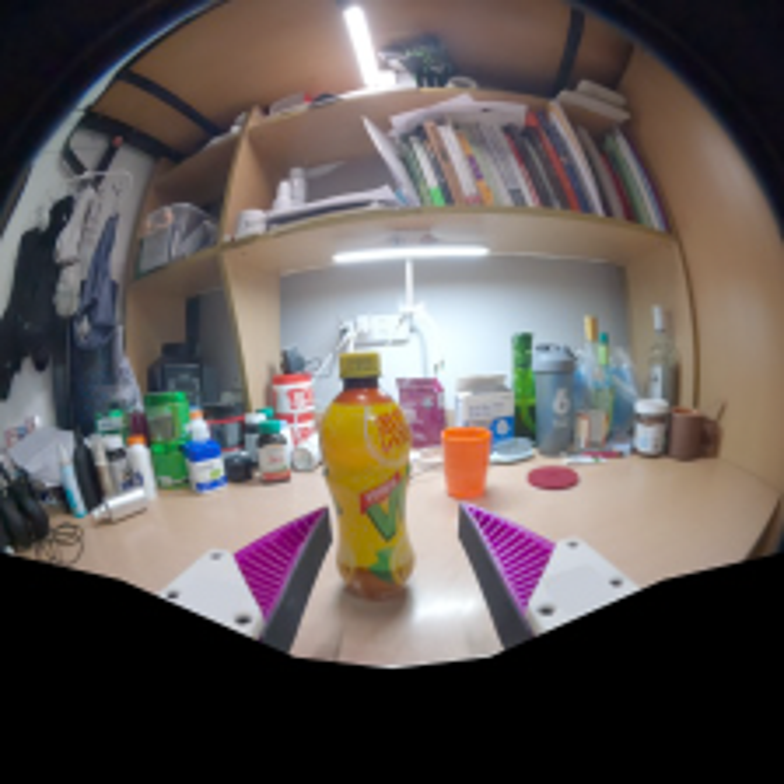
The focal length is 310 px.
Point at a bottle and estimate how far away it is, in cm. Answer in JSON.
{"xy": [365, 474], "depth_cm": 19.8}
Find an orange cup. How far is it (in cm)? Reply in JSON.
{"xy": [467, 456], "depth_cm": 40.9}
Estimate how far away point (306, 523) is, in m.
0.13
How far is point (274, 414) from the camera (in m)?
0.69
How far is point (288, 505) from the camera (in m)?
0.41
